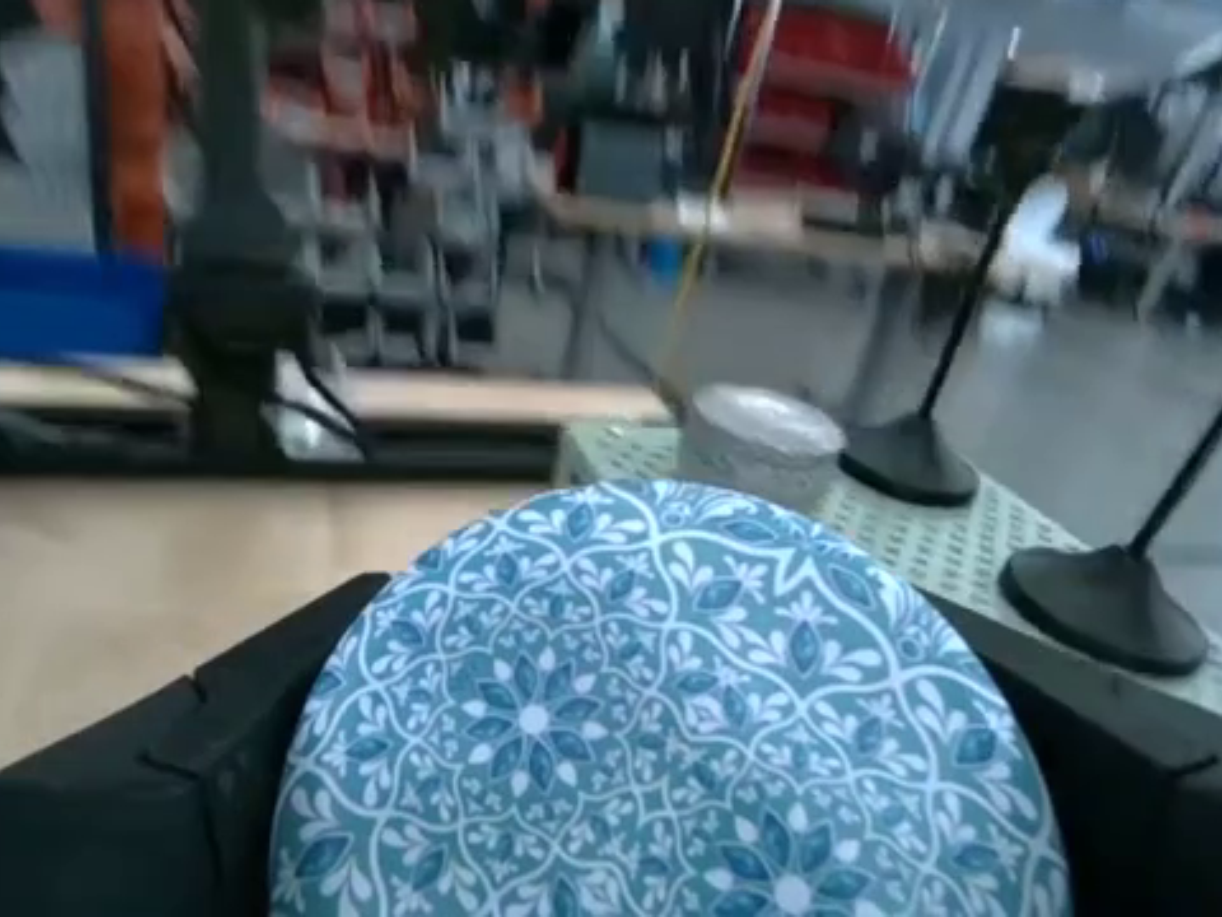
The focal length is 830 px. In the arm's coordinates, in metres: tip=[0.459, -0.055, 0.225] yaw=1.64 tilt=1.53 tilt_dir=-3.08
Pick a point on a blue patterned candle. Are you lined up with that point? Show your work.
Blue patterned candle: pixel (670, 701)
Spot straight below the gripper: below the picture
Error right in the picture ≈ -0.002 m
Error up in the picture ≈ -0.040 m (as if seen from straight overhead; perspective puts the point's pixel above the landing spot)
Picture right, in the arm's axes = (cos(yaw), sin(yaw)) = (cos(1.64), sin(1.64)) = (-0.069, 0.998)
Picture up, in the arm's axes = (-sin(yaw), cos(yaw)) = (-0.998, -0.069)
Move = error right × picture right + error up × picture up = -0.002 × (-0.069, 0.998) + (-0.040) × (-0.998, -0.069) = (0.040, 0.001) m
New position = tip + move = (0.459, -0.055) + (0.040, 0.001) = (0.499, -0.054) m
Length of the move = √(0.040² + 0.001²) = 0.040 m
Lined up (within 0.02 m)? 0.040 ≥ 0.02, so no
